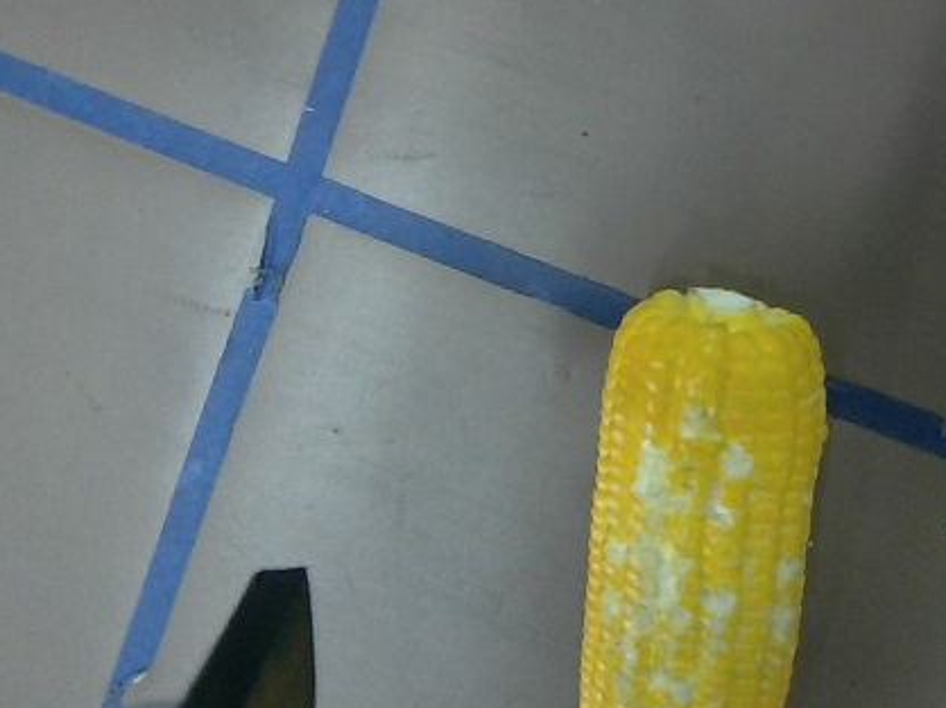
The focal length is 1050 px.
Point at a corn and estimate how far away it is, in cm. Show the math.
Position in the image: (714, 421)
Edges: (594, 515), (806, 534)
Size in the image = sqrt((806 - 594)**2 + (534 - 515)**2) = 213 px
Physical size ~ 4.8 cm
Depth = focal length * physical size / size in the image = 1050 * 4.8 / 213 = 23.7 cm
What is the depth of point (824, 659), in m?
0.277
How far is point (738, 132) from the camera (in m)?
0.262
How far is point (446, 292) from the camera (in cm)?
27.5
